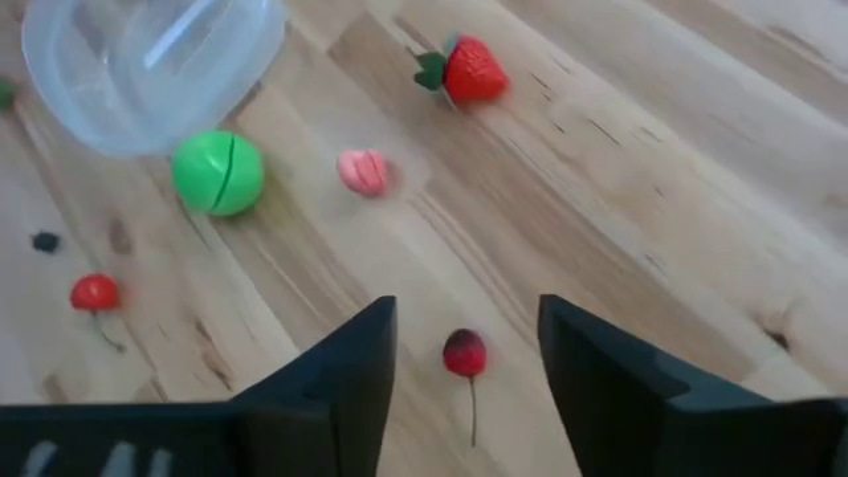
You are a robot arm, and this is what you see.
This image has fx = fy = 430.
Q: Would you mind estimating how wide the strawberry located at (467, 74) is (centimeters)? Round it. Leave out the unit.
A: 4
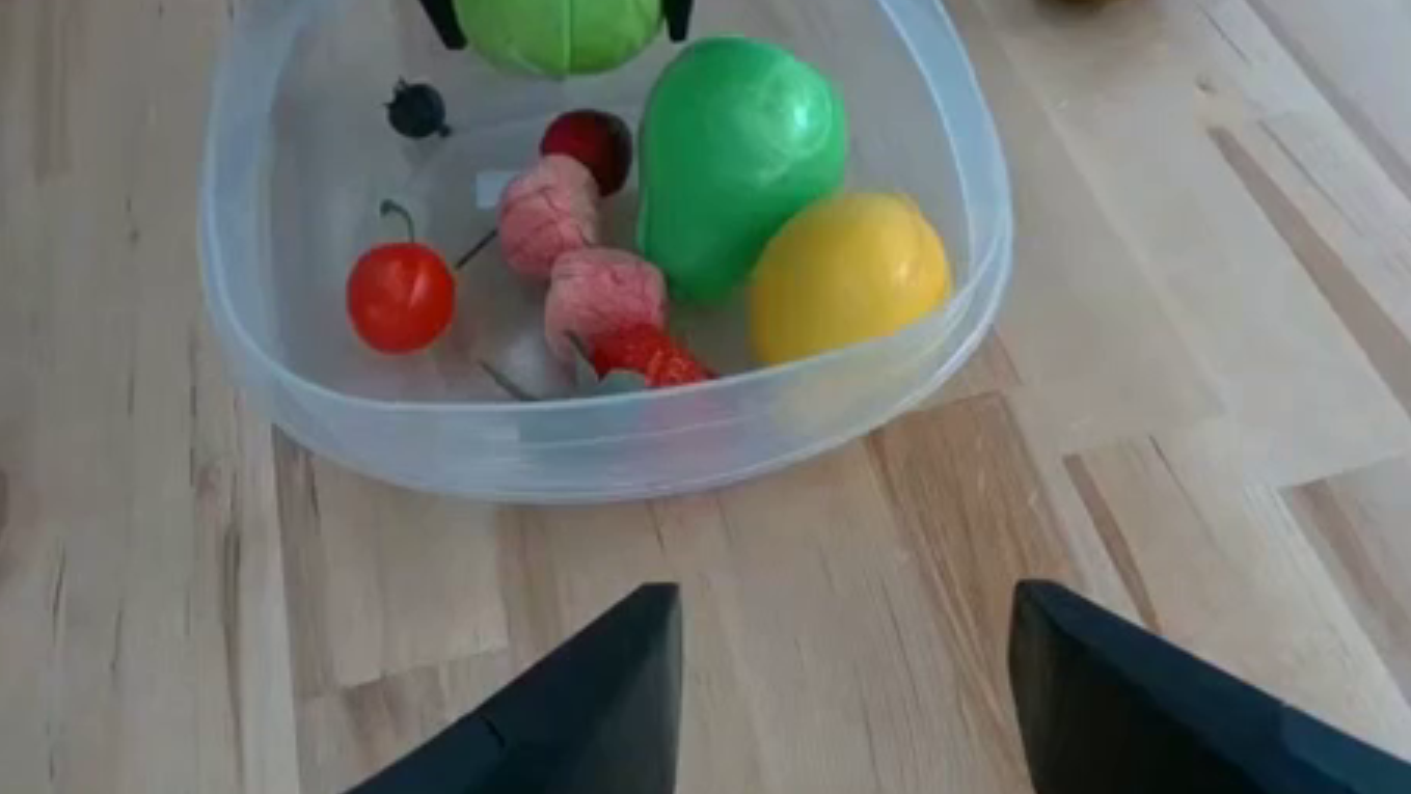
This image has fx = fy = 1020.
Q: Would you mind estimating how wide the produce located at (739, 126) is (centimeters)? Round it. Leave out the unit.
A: 6
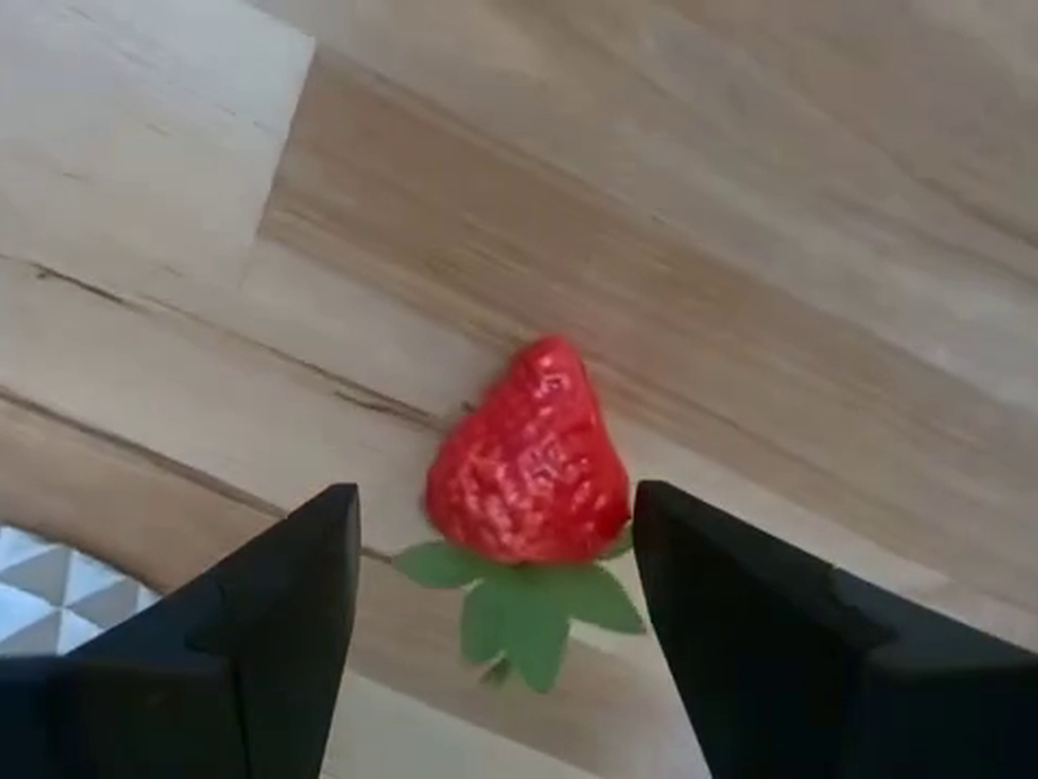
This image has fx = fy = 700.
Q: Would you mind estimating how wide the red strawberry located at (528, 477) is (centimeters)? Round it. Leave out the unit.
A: 3
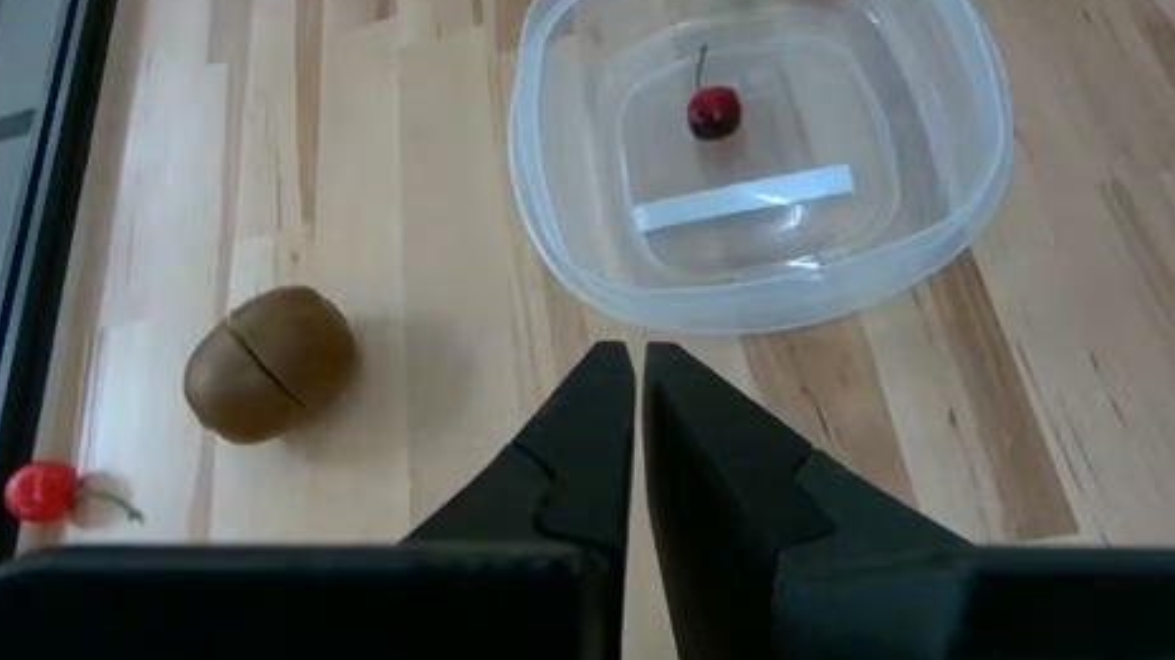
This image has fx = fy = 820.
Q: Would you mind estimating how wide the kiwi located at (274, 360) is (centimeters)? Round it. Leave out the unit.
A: 6
